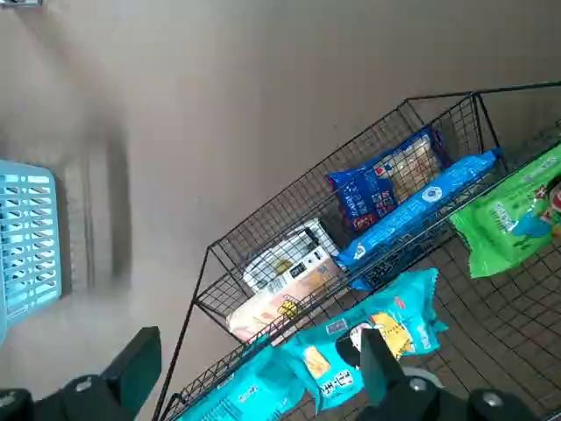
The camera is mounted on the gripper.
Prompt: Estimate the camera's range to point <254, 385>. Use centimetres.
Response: 23.3 centimetres

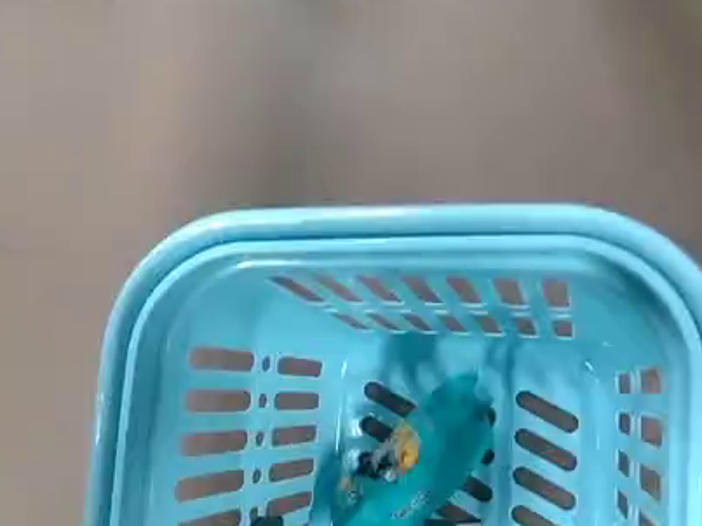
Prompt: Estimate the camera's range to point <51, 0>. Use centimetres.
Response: 56.9 centimetres

